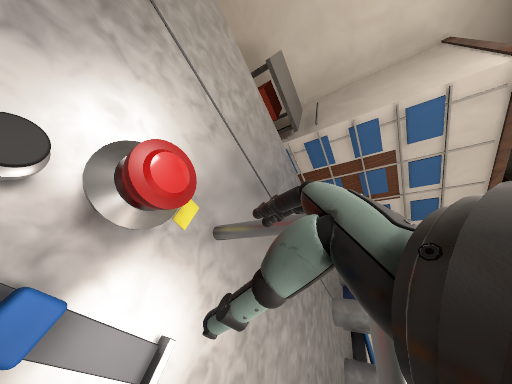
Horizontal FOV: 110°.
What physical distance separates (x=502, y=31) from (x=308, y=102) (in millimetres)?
1891

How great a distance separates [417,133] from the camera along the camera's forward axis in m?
1.578

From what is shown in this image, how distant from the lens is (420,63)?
5.902ft

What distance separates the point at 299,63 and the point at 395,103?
1.420 m

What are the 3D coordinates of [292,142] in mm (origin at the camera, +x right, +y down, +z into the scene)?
(394, -534, 1951)

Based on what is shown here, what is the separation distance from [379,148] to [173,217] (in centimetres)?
198.4

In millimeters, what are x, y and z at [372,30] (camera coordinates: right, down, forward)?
(1290, -1789, 2002)

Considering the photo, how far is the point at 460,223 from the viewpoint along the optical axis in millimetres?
37

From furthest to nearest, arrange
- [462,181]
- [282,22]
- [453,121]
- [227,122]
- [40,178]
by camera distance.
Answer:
[282,22], [462,181], [453,121], [227,122], [40,178]

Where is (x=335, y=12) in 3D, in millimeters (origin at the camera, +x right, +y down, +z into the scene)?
(873, -1970, 1984)

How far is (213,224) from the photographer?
48.7cm

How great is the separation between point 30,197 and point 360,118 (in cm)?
197.8

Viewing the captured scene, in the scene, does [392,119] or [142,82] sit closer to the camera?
[142,82]

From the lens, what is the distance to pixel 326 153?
1.918 m

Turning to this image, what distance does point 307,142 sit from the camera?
1.894 metres

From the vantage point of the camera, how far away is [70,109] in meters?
0.280

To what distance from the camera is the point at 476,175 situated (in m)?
1.694

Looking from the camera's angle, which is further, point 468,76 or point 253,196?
point 468,76

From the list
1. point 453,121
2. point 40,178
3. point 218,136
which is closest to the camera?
point 40,178

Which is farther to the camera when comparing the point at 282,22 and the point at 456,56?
the point at 282,22

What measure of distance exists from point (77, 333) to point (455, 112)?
2.312m

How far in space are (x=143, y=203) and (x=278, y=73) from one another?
1852 millimetres

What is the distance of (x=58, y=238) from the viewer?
242 mm
